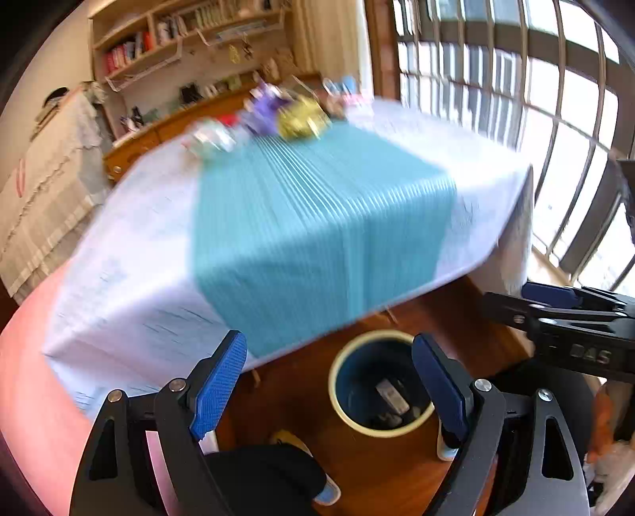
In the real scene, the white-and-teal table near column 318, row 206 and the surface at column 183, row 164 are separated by 0.253 m, point to point.
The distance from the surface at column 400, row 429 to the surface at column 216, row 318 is 0.397 m.
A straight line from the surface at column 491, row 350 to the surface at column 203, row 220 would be 0.872 m long.
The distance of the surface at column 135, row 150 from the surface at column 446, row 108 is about 1.368 m.
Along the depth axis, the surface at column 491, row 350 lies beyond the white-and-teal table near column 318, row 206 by 0.501 m.
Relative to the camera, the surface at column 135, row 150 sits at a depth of 0.785 m.
